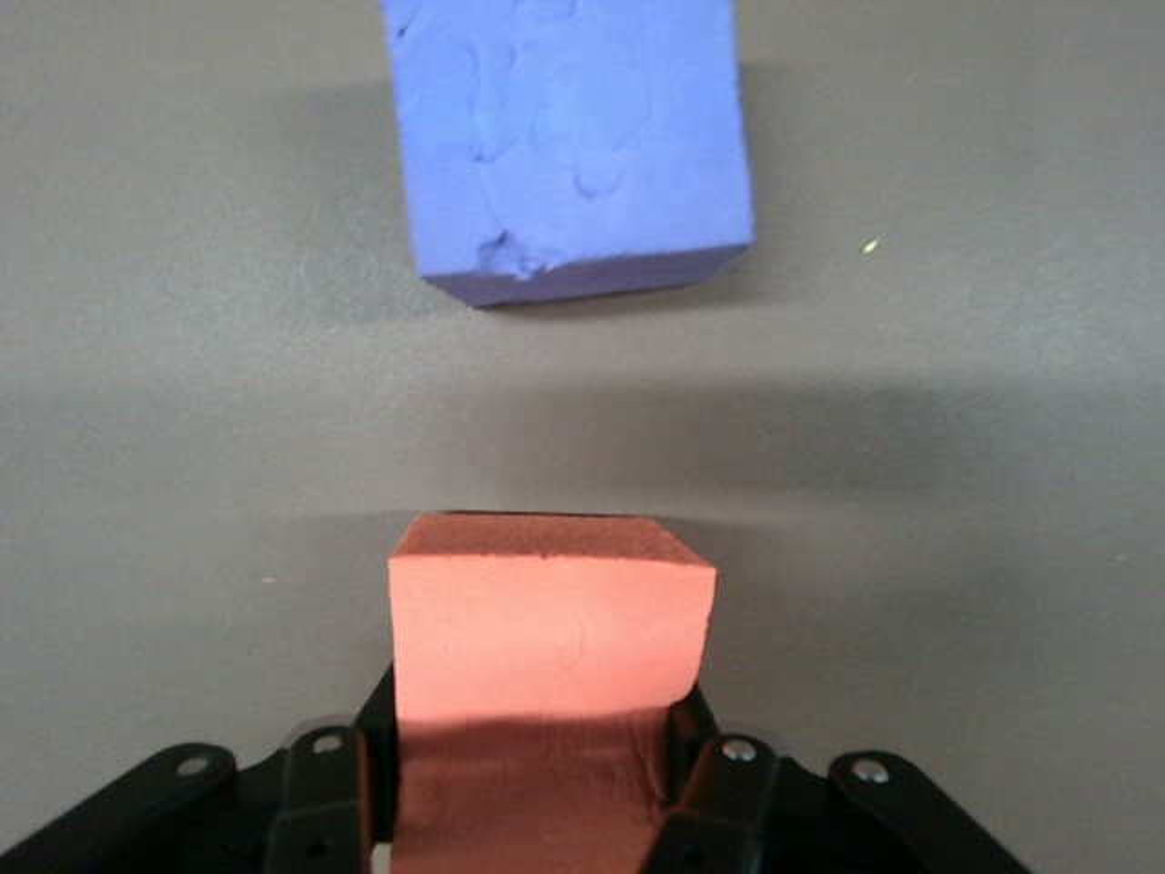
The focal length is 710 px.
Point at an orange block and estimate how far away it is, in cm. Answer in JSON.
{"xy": [548, 632], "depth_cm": 12.5}
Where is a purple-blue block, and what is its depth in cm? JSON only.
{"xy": [576, 162], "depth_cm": 12.5}
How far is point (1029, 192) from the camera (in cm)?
18.2
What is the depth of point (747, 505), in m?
0.190
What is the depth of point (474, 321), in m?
0.185
